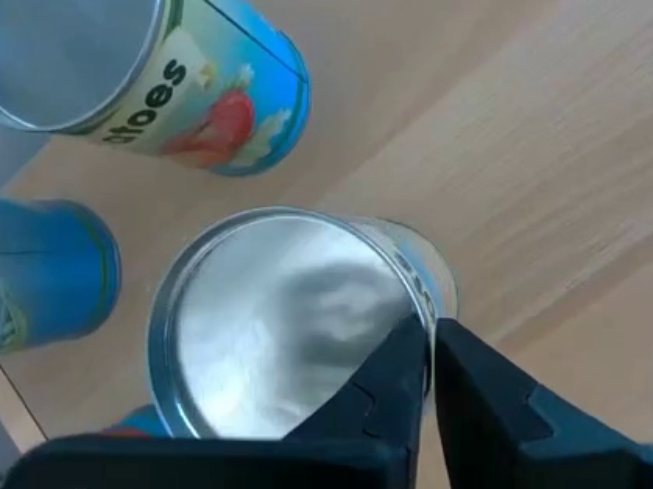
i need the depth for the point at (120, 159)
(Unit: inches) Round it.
I'd estimate 9 inches.
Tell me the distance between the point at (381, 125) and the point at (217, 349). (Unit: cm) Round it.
My estimate is 12 centimetres.
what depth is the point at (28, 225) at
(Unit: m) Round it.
Depth: 0.21 metres.
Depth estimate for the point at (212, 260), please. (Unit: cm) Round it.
That's 13 centimetres.
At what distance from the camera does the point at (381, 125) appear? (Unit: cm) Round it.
About 20 centimetres.
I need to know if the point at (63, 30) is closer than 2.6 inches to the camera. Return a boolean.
false
